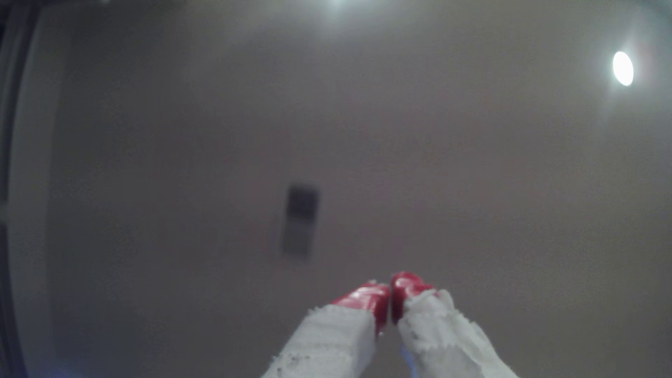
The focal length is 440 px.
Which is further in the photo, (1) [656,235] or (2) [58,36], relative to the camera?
(1) [656,235]

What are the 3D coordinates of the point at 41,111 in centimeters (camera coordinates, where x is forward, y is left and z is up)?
(54.0, 54.5, 15.2)

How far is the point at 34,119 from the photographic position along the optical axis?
0.532 m

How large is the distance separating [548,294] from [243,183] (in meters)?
0.497

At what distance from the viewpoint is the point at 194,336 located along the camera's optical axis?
0.613 metres

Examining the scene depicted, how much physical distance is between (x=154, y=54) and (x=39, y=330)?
0.607 metres

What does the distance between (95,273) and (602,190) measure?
0.863 meters

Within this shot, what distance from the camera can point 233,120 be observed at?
1.919ft

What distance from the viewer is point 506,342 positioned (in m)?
0.614

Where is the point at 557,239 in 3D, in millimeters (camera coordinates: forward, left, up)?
(606, -319, -66)

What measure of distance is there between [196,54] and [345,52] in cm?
22.2

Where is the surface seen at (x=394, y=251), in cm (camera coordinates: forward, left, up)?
(60.3, -5.9, -7.6)

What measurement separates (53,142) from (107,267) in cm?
25.0

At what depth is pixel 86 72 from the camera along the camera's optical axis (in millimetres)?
570

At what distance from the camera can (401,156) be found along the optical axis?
0.593 metres

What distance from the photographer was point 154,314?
61.1 centimetres

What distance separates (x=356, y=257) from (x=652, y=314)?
0.622 m

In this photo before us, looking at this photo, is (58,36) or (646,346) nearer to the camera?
(58,36)

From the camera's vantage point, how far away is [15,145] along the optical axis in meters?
0.508

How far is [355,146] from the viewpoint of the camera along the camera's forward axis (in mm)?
591
